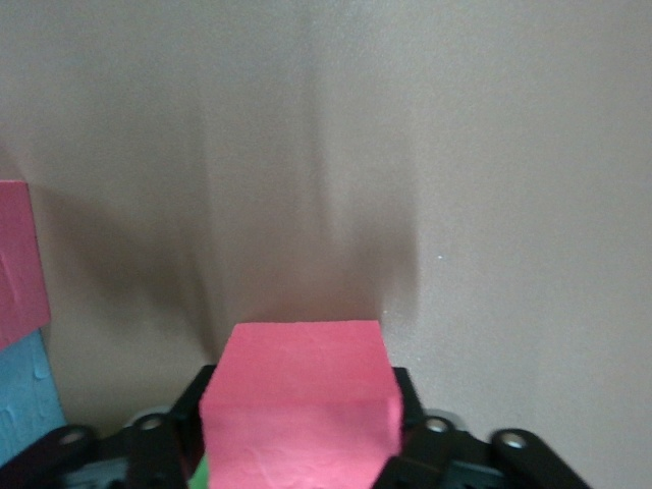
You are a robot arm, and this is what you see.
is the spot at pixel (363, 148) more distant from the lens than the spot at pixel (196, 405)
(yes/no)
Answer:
yes
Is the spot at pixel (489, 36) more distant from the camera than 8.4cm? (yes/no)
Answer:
yes
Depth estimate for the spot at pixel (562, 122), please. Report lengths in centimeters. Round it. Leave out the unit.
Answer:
16
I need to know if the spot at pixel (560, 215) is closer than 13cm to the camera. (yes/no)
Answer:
no
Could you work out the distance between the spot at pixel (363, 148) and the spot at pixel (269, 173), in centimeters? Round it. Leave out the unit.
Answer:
4
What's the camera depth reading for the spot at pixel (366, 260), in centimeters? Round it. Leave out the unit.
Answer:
17
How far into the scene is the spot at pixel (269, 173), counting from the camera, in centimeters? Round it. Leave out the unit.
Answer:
16
